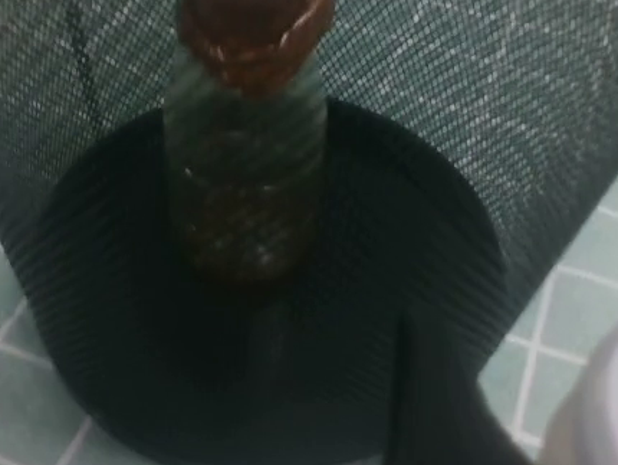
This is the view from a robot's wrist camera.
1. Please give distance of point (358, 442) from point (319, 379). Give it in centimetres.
2.7
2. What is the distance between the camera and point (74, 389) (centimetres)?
29.6
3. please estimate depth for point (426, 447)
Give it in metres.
0.085
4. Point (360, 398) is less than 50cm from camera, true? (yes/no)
yes
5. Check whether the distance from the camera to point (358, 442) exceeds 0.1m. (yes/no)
yes
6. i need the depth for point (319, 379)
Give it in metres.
0.271
